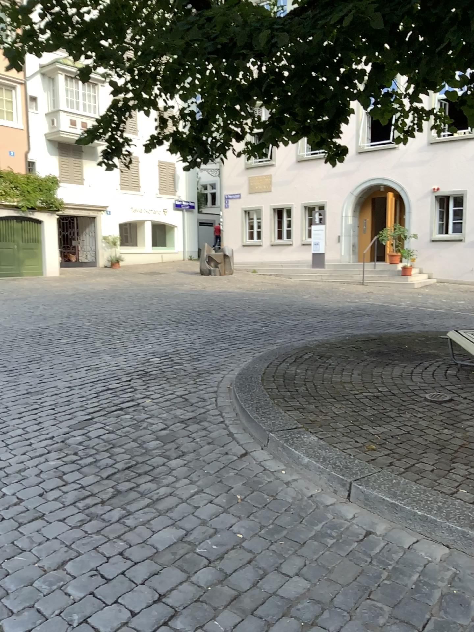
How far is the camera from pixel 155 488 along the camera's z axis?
3.01 metres

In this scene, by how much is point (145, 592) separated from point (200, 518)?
22.8 inches

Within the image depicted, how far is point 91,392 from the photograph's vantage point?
4.80 meters

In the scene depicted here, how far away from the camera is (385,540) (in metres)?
2.44

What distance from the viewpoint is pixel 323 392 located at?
454 centimetres

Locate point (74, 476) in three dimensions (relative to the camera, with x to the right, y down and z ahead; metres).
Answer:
(-1.00, 0.99, 3.19)

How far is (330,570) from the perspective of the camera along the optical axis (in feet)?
7.41

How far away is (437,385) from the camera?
4703 mm

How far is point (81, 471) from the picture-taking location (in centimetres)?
325

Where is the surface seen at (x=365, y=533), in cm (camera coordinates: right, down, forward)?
(61, 105, 251)

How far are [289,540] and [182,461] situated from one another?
1.09 m

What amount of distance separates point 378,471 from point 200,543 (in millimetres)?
1100

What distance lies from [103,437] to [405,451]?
2.08 m

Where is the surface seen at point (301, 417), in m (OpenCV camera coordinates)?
(0.47, 0.77, 3.92)

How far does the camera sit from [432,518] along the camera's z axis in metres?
2.52

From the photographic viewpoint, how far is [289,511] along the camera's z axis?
273 centimetres
